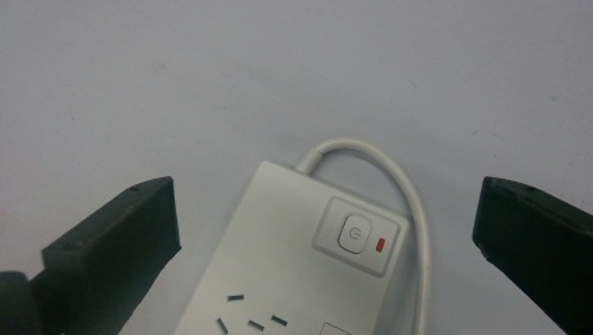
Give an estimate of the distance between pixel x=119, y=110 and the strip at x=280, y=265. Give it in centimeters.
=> 15.4 centimeters
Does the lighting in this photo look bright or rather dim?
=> The lighting looks rather dim, giving the pale surface a greyish tone.
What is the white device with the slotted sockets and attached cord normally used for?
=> Supplying electricity to several plugged-in devices
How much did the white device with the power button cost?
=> The photo can't show its price, so I can't tell.
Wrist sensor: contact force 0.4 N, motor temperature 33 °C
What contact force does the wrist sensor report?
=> 0.4 N
